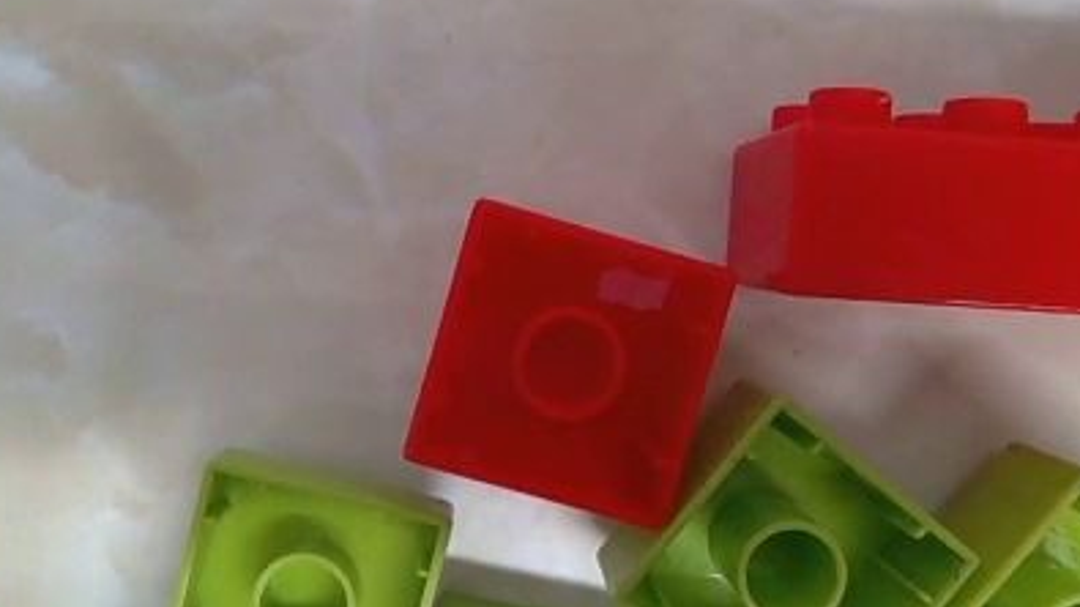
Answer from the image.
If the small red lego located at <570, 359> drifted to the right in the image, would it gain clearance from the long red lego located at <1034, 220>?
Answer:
no
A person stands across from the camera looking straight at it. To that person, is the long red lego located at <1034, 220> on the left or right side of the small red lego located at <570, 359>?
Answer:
left
